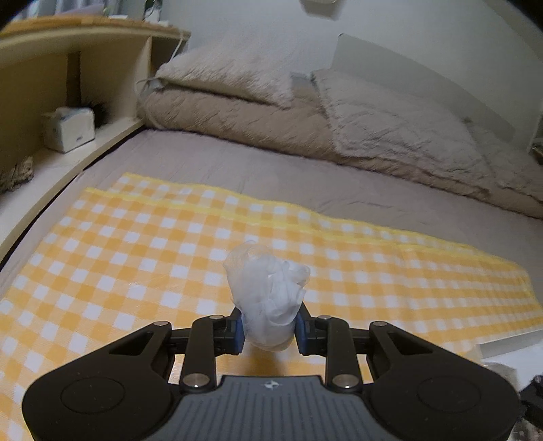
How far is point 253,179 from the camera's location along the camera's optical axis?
48.2 centimetres

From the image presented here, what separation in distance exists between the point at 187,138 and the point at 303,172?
1.003 feet

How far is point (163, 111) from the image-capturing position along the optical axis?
0.55m

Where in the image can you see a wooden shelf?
(51,101)

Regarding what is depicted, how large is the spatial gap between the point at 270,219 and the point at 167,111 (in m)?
0.44

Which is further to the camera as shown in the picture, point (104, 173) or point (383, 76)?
point (383, 76)

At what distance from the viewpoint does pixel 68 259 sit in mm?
238

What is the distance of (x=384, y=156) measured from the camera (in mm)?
636

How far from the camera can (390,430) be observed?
4.0 cm

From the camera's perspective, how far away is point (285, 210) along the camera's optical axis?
16.14 inches

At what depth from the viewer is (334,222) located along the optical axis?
0.42 m

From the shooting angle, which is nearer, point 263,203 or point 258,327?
point 258,327

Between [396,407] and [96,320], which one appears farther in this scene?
[96,320]

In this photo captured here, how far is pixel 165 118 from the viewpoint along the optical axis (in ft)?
1.84

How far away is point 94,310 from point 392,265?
0.41 metres

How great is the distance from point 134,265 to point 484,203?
3.667 feet

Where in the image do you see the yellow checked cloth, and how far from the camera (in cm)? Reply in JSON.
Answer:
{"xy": [135, 257], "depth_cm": 27.3}

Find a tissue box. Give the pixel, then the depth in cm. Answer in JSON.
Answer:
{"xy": [69, 127], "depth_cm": 36.0}

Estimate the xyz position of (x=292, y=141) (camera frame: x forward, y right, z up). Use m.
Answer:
(0.600, 0.053, 0.269)

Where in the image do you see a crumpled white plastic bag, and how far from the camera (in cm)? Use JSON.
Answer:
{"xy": [267, 299], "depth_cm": 12.6}

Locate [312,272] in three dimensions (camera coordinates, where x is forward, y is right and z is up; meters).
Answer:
(0.330, 0.055, -0.033)
